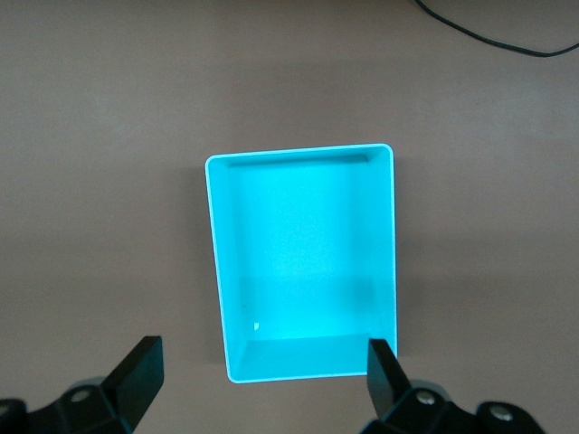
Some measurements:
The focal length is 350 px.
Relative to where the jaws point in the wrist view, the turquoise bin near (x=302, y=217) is 0.6 inches up.
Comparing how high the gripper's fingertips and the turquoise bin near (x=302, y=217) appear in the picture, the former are lower.
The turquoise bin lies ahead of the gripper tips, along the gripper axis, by 15.7 inches.
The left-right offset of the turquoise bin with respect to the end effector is 1.3 inches right.
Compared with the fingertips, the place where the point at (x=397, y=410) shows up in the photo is lower.
